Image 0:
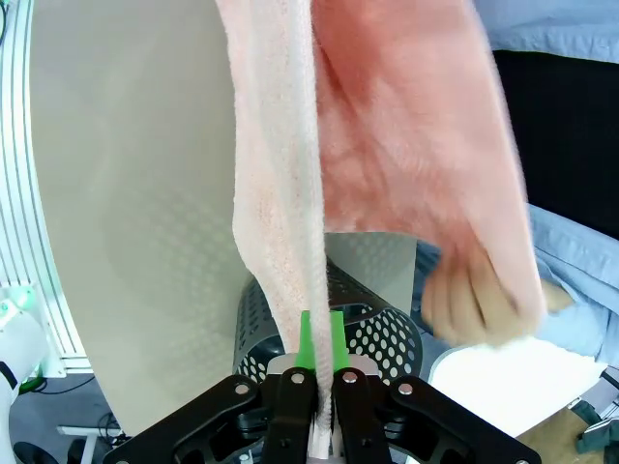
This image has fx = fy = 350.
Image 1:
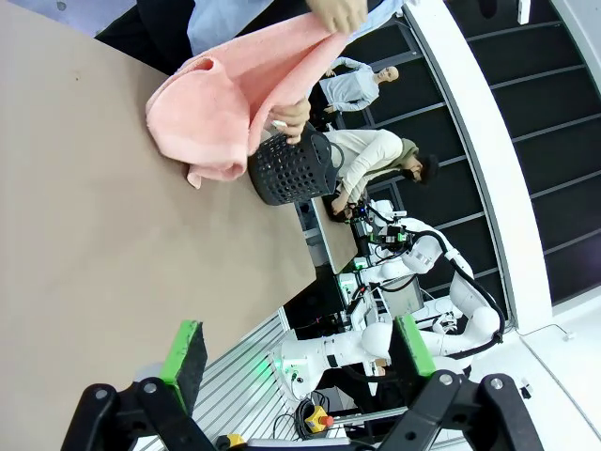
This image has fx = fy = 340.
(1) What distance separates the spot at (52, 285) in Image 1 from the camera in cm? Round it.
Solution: Approximately 31 centimetres.
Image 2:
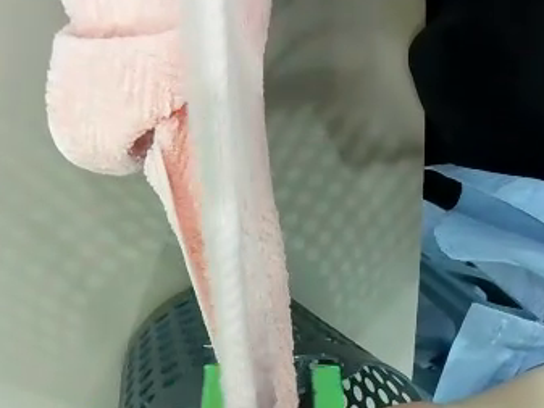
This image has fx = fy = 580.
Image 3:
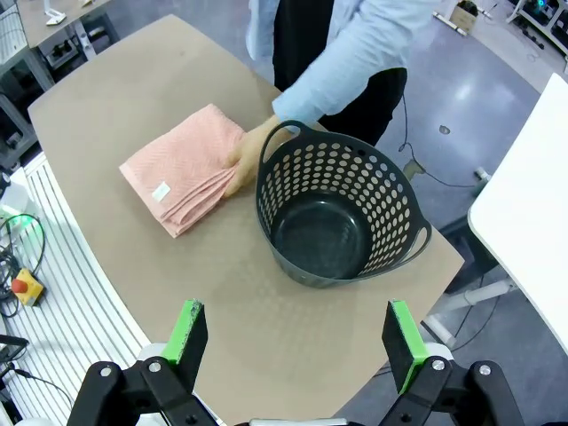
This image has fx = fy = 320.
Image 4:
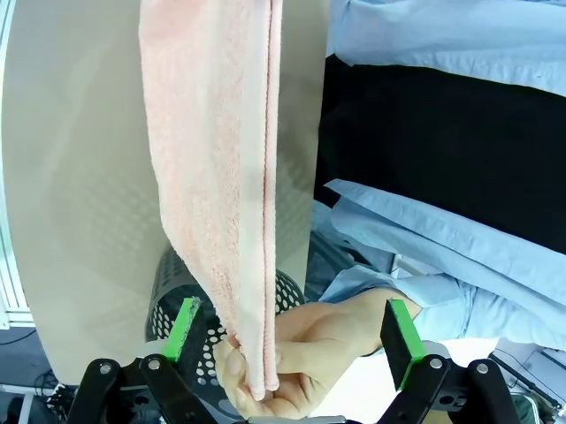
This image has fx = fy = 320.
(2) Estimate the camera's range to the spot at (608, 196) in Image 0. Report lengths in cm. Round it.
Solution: Approximately 28 centimetres.
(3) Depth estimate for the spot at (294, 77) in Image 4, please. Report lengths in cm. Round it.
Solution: Approximately 55 centimetres.
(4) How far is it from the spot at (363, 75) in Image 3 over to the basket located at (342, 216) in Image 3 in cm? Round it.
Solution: Approximately 29 centimetres.
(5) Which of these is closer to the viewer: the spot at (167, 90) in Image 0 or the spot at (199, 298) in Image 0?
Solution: The spot at (167, 90) in Image 0.
